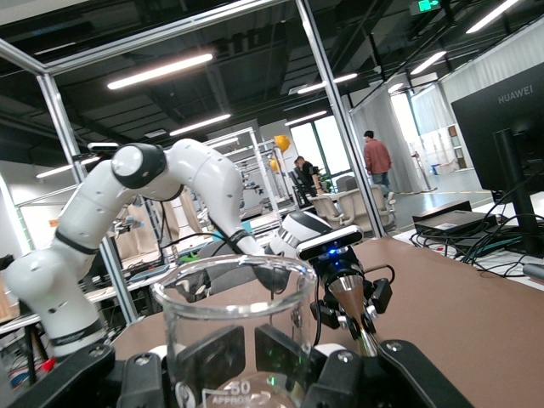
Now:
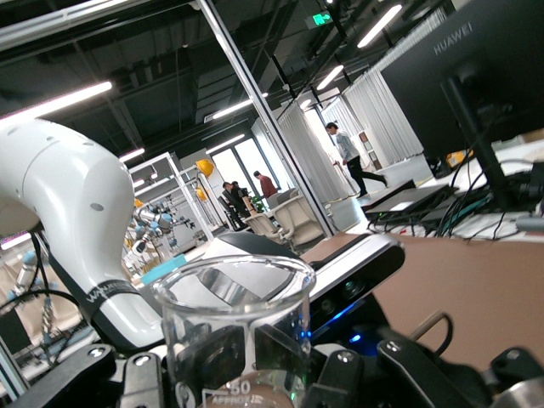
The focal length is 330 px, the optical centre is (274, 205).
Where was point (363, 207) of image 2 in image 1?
[414, 217]
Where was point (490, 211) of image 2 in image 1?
[517, 251]
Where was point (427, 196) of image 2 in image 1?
[469, 223]
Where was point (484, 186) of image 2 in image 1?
[517, 228]
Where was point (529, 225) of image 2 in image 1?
[533, 272]
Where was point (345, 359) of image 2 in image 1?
on the gripper
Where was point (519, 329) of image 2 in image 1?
[472, 345]
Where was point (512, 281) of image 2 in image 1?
[490, 313]
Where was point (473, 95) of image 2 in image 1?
[525, 147]
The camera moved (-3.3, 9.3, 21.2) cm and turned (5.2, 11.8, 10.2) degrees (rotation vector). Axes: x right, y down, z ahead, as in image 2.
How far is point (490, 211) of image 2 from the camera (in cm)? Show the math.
In image 1: (517, 251)
Lens distortion: small
With the camera's turn undone = (517, 251) rotated by (-5.2, -11.8, -10.2) degrees = (433, 241)
Shift in x = 433 − 490 = -57 px
Pixels from centre = 433 − 274 = 159 px
Depth = (focal length × move right − pixels from centre × move ahead) ÷ shift = (330 × (-3.3) − 159 × 21.2) ÷ (-57) = (-1089 − 3370.8) ÷ (-57) = -4459.8 ÷ (-57) = 78.2 cm
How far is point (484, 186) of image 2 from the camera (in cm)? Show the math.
In image 1: (517, 228)
Lens distortion: small
With the camera's turn undone = (517, 228) rotated by (-5.2, -11.8, -10.2) degrees = (429, 221)
Shift in x = 429 − 484 = -55 px
Pixels from centre = 429 − 274 = 155 px
Depth = (focal length × move right − pixels from centre × move ahead) ÷ shift = (330 × (-3.3) − 155 × 21.2) ÷ (-55) = (-1089 − 3286) ÷ (-55) = -4375 ÷ (-55) = 79.5 cm
